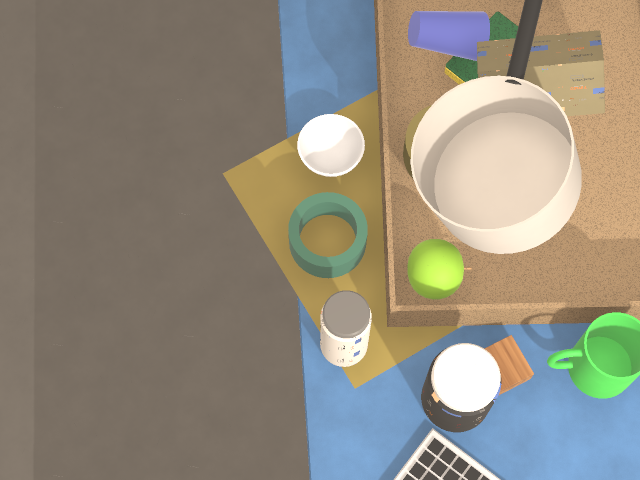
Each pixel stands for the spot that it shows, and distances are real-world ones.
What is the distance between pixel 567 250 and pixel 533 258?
4.7 cm

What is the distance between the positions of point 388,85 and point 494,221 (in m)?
0.27

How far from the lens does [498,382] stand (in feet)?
5.03

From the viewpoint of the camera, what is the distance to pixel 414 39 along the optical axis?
1730mm

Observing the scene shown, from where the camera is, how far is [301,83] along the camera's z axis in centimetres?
180.4

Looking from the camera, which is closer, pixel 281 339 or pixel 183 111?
pixel 281 339

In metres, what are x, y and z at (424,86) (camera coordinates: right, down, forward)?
(0.146, -0.214, 1.799)

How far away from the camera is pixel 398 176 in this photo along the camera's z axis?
1.75 metres

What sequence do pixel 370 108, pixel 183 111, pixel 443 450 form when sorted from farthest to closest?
pixel 183 111 > pixel 370 108 > pixel 443 450

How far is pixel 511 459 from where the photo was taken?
1631 millimetres

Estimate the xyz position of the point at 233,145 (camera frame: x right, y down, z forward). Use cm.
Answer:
(-16.6, -18.1, 247.6)

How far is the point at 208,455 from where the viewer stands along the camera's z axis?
2.28 metres

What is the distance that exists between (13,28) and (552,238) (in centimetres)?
130.8

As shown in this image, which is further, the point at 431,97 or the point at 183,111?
the point at 183,111

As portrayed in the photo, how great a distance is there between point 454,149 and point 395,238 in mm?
142

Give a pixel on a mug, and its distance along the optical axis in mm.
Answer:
(607, 353), 1673 mm

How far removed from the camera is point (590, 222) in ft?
5.69

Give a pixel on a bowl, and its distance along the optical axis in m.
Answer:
(331, 145), 1.768 m

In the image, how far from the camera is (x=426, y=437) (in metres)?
1.63
